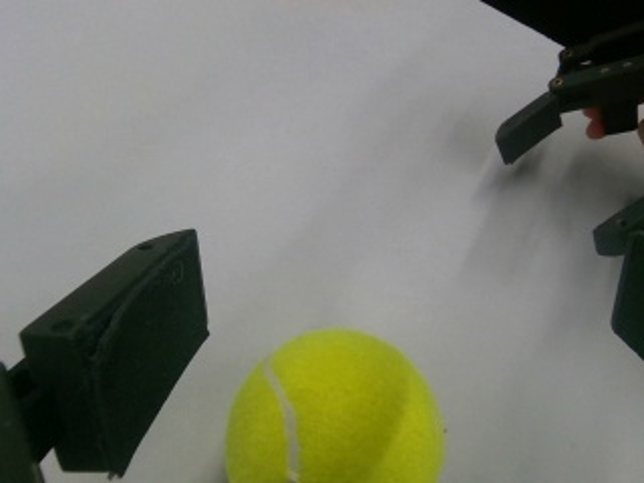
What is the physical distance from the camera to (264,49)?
11.14 inches

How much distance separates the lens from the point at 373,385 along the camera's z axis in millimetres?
117

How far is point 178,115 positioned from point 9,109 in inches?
2.95

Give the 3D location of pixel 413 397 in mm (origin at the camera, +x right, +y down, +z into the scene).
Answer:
(26, 44, 121)

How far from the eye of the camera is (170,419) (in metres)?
0.163

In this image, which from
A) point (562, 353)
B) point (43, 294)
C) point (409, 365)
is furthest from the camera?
point (562, 353)

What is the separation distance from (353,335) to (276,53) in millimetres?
214

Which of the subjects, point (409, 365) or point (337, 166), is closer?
point (409, 365)

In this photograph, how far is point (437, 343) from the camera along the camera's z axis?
7.84 inches

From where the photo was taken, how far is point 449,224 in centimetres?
23.9

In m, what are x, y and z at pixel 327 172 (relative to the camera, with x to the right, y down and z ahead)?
(0.003, -0.038, 0.241)

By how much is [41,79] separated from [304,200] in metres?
0.147

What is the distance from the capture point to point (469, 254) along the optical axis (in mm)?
231

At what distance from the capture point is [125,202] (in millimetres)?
208

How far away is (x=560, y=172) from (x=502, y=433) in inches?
7.23

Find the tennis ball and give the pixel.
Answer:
(335, 411)

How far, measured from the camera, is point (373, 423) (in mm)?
111

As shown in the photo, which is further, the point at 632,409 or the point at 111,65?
the point at 111,65
